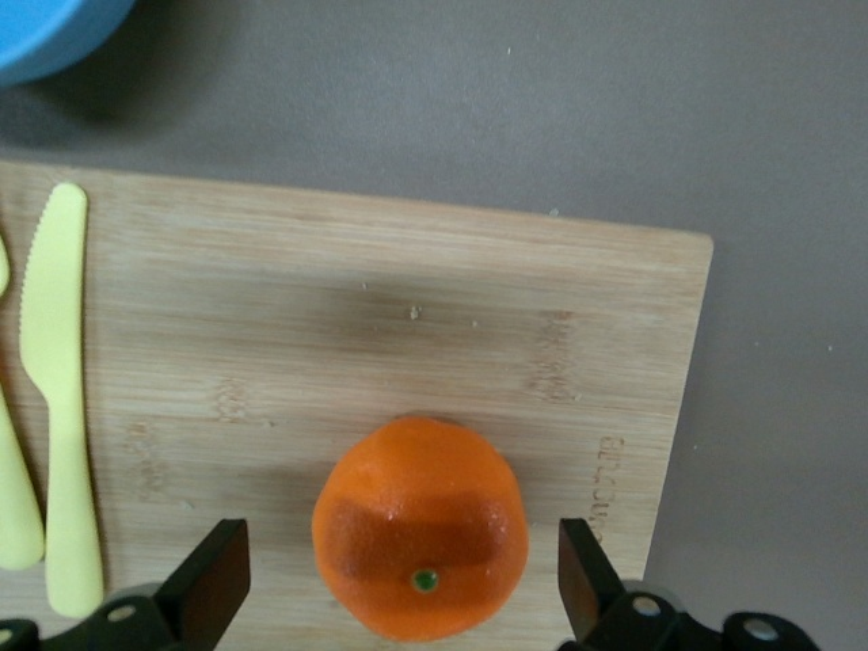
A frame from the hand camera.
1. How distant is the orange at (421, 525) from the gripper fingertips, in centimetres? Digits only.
0.7
